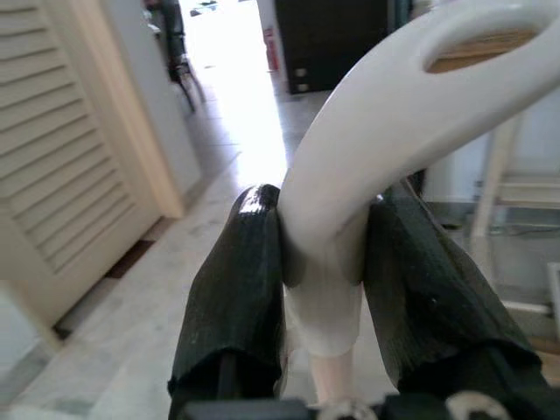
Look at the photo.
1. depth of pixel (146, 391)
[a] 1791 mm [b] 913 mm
[b]
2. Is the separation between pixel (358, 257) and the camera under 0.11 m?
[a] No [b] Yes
[b]
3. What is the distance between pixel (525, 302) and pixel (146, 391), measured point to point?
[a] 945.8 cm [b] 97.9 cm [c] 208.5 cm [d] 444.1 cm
[b]
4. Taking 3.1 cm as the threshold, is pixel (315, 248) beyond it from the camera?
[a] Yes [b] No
[a]
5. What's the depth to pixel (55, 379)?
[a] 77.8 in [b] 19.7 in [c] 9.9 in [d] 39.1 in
[d]
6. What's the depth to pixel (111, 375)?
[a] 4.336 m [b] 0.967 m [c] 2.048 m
[b]
